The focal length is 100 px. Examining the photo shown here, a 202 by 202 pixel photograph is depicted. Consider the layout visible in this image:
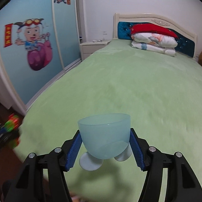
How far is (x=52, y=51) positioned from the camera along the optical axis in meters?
1.120

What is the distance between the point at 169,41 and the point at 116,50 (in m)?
0.786

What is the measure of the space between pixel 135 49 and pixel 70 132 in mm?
1211

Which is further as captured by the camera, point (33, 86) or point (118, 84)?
point (33, 86)

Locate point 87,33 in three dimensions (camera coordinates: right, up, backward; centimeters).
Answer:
(-30.4, 150.6, -172.2)

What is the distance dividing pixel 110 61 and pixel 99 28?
157.1cm

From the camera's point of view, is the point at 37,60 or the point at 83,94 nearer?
the point at 83,94

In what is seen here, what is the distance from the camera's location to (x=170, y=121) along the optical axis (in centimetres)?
24.4

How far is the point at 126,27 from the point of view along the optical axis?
52.23 inches

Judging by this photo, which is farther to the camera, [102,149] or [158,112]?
[158,112]

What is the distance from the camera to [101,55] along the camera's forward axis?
2.516 ft

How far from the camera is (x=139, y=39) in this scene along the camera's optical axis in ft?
3.341

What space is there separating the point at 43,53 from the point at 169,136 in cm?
143.8

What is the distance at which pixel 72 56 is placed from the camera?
1.630m

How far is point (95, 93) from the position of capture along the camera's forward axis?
0.367 m

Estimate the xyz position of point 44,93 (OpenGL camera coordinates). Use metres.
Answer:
(-0.273, 0.040, -0.401)

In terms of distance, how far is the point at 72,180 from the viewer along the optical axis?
6.12 inches
